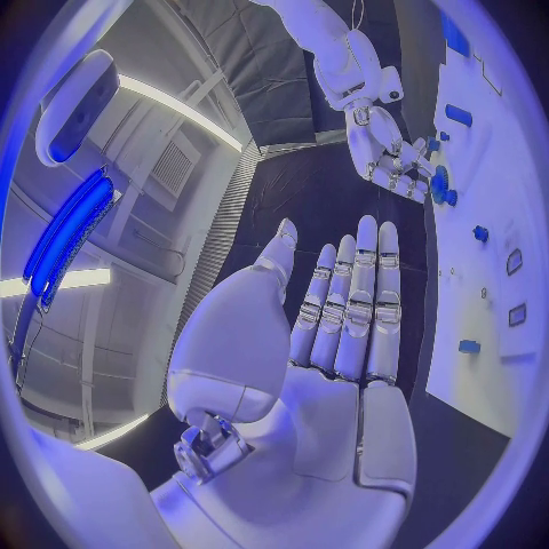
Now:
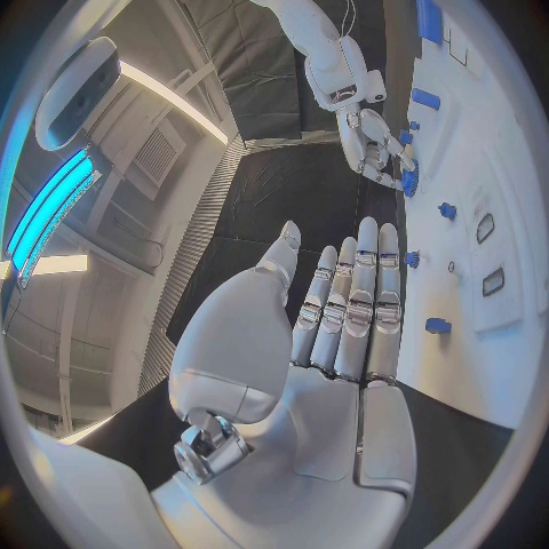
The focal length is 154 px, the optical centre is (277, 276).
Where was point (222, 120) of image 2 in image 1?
[234, 128]
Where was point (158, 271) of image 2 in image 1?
[180, 280]
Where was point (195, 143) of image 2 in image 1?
[209, 152]
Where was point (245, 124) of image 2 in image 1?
[259, 130]
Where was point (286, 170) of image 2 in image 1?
[304, 174]
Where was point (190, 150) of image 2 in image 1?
[205, 159]
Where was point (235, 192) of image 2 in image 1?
[253, 199]
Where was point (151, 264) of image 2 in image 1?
[173, 273]
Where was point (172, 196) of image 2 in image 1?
[190, 205]
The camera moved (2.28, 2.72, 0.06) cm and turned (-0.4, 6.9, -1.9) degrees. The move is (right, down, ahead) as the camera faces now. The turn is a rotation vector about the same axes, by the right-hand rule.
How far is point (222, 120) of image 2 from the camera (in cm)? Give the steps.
Same point in image 1: (234, 128)
Lens distortion: too large to triangulate
Depth by eye ~ 197.3 cm
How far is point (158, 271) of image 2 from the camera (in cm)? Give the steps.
Same point in image 1: (180, 280)
Lens distortion: too large to triangulate
Depth by eye ~ 138.0 cm
